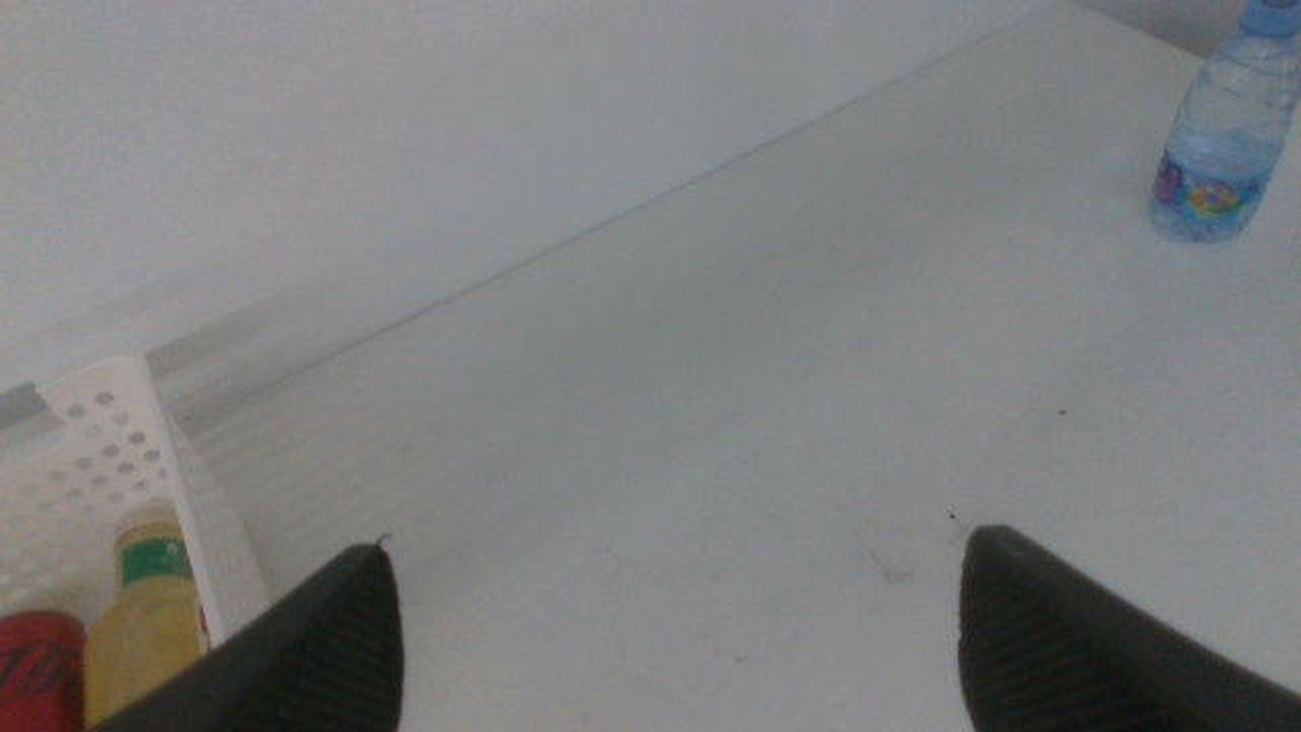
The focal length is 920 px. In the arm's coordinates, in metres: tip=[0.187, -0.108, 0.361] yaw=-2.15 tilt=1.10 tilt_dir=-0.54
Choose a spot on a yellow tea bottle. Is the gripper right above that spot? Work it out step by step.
Yellow tea bottle: at (139, 621)
Going straight down, the gripper lands: below the picture
Offset right in the picture ~ -0.285 m
Offset up in the picture ~ 0.160 m
Picture right, in the arm's axes = (cos(yaw), sin(yaw)) = (cos(-2.15), sin(-2.15)) = (-0.547, -0.837)
Picture up, in the arm's axes = (-sin(yaw), cos(yaw)) = (0.837, -0.547)
Move = offset right * picture right + offset up * picture up = -0.285 * (-0.547, -0.837) + 0.160 * (0.837, -0.547) = (0.290, 0.151) m
Goal = tip + move = (0.187, -0.108) + (0.290, 0.151) = (0.477, 0.043) m
Distance to move = sqrt(0.290**2 + 0.151**2) = 0.327 m
Lined up (within 0.02 m)? 0.327 >= 0.02, so no
